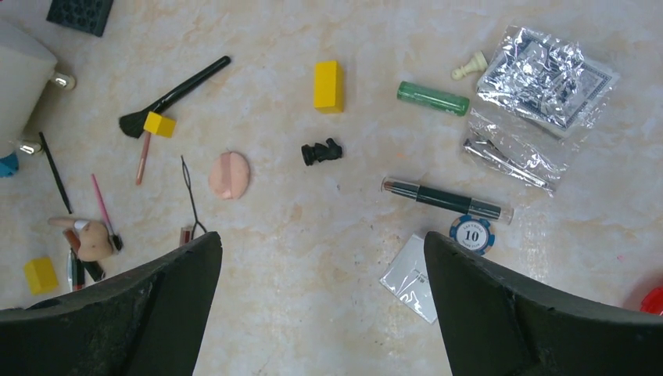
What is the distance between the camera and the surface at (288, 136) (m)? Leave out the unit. 0.399
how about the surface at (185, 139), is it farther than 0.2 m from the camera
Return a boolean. True
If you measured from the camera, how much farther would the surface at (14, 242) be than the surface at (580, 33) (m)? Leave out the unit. 0.266
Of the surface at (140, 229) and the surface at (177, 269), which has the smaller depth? surface at (177, 269)
